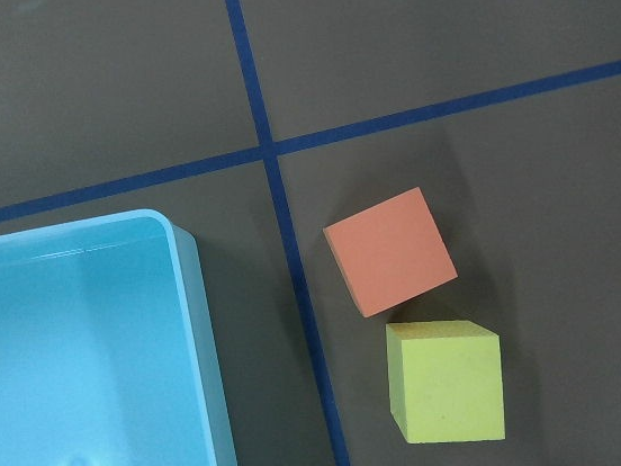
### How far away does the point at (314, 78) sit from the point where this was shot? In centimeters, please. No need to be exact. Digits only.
38

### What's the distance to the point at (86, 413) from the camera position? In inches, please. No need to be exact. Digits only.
15

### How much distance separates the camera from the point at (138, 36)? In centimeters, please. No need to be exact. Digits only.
38

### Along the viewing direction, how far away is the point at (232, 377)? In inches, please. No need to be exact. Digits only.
15

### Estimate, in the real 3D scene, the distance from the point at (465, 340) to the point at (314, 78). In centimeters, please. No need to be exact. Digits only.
21

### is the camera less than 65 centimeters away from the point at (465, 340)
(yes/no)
Yes.

